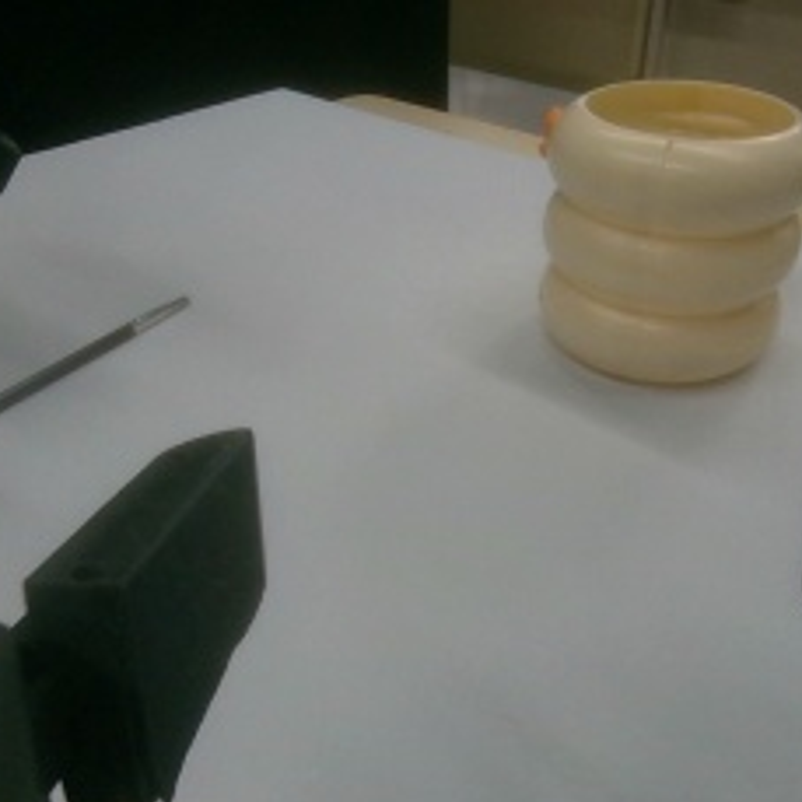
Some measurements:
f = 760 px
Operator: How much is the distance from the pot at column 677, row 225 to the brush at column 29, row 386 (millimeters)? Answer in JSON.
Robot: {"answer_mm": 265}
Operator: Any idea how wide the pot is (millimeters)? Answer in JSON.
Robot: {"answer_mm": 98}
